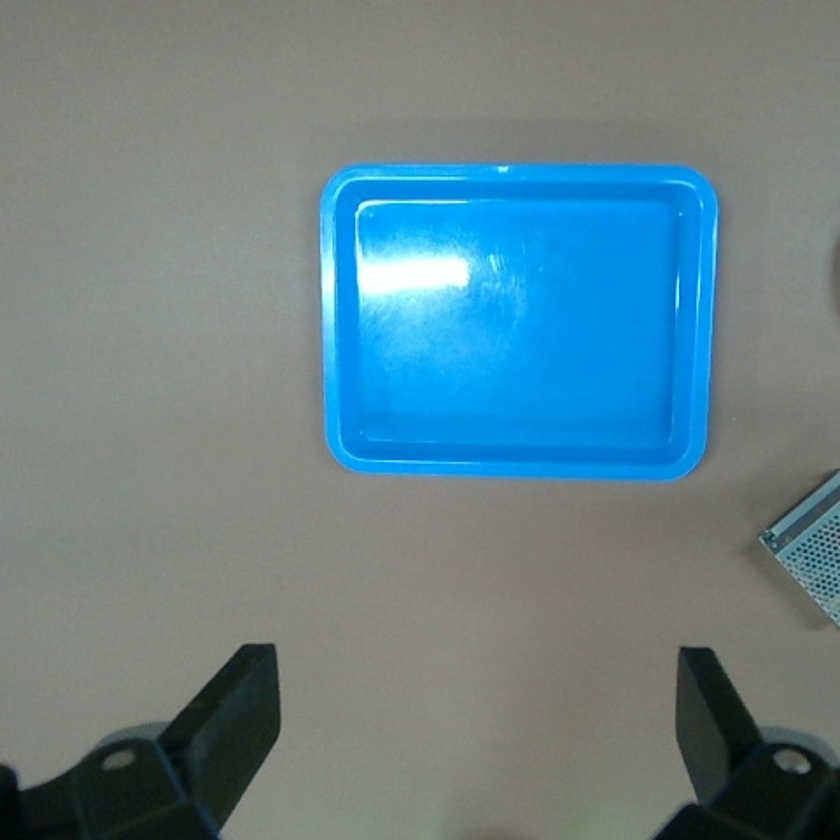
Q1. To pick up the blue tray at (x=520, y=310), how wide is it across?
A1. Around 33.1 cm

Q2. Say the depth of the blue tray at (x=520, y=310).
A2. Around 60.5 cm

